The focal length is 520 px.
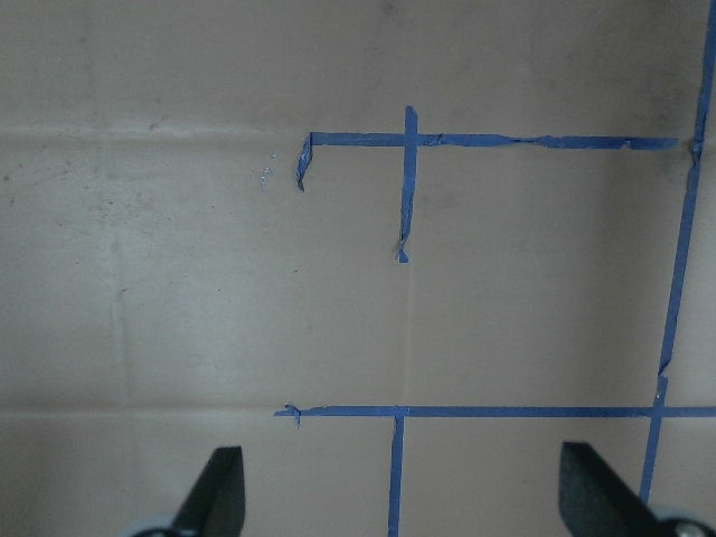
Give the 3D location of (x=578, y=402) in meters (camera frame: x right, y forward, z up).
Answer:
(0.202, 0.481, -0.124)

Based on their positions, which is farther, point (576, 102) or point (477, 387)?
point (477, 387)

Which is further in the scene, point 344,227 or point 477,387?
point 477,387

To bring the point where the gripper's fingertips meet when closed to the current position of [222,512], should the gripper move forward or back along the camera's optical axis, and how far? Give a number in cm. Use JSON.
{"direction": "back", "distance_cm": 3.7}

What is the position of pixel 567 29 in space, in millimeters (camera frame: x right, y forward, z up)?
(163, 409, 188)

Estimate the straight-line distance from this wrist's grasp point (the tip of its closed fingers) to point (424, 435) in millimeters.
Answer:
342

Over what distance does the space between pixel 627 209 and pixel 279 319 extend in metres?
0.313

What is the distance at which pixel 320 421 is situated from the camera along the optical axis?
47.9cm

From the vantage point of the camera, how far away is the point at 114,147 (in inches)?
16.54

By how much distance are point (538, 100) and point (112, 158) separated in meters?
0.348

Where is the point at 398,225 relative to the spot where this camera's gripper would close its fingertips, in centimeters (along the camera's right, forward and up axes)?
(2.1, 28.0, 9.4)

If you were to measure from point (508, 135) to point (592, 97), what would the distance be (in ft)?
0.240

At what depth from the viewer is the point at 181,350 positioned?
46.0 centimetres

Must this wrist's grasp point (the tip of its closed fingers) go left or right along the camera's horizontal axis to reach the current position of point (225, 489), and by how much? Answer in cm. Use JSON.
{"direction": "left", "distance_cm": 4.5}

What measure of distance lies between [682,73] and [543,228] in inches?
6.48

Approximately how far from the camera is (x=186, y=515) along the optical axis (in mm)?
111

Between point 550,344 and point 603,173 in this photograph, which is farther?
point 550,344

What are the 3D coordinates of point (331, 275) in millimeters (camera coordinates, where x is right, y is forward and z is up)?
(-25, 449, -6)

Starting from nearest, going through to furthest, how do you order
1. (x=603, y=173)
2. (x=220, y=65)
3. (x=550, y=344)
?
1. (x=220, y=65)
2. (x=603, y=173)
3. (x=550, y=344)

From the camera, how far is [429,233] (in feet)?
1.452

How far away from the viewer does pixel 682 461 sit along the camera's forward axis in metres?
0.497

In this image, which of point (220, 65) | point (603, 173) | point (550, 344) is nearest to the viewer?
point (220, 65)

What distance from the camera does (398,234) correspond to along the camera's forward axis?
442 mm

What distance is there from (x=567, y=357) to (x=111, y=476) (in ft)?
1.433

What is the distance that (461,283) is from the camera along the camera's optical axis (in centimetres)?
45.3

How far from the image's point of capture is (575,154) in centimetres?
43.1

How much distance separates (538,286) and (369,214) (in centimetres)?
16.1
